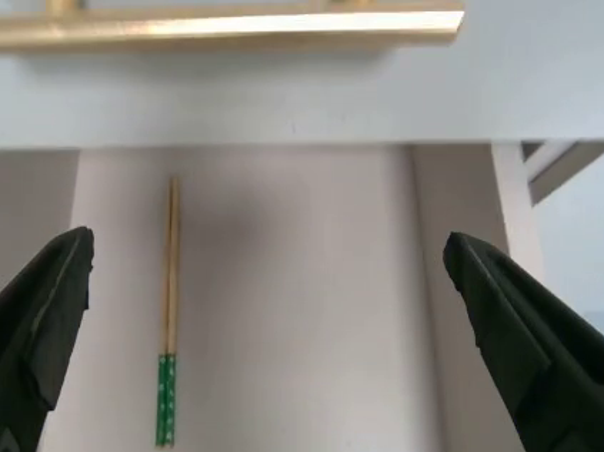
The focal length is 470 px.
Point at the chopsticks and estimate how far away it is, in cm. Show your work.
Location: (167, 311)
Edge pixels: (164, 447), (172, 179)
Apparent size = sqrt((172 - 164)**2 + (447 - 179)**2) = 268 px
Actual size ~ 23.7 cm
Depth = focal length * actual size / apparent size = 470 * 23.7 / 268 = 41.6 cm
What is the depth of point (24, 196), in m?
0.34
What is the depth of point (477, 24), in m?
0.19
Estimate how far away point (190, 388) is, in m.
0.39
